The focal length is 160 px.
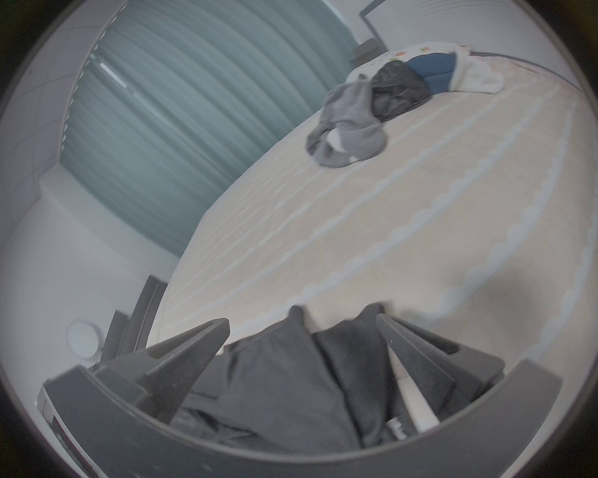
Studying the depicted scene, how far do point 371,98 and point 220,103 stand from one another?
1370 mm

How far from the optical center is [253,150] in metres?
1.33

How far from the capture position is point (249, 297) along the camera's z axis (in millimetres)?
242

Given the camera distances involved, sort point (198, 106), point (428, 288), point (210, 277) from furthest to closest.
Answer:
point (198, 106) → point (210, 277) → point (428, 288)

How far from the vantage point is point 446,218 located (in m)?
0.12

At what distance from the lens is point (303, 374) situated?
0.370 feet

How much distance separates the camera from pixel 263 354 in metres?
0.15

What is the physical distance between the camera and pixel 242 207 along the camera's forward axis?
0.56 metres

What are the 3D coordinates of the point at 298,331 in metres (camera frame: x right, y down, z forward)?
(0.000, 0.089, 0.144)

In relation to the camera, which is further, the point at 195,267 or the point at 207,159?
the point at 207,159

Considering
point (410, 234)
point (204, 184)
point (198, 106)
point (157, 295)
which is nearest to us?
point (410, 234)

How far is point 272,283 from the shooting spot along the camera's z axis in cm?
22.7

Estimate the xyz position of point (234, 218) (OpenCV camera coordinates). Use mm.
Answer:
(-227, -75, 548)

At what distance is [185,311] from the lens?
0.39 meters

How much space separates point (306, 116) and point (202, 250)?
1.32 metres

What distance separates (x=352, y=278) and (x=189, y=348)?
143 mm

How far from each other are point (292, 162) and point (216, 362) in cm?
52.7

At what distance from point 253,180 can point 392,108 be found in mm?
633

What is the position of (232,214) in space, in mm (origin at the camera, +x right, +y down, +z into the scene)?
(-262, -99, 606)

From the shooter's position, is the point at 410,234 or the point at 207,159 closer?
the point at 410,234

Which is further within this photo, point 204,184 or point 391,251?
point 204,184

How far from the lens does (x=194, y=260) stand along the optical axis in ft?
2.06

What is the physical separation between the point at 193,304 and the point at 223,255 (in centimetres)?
16.3
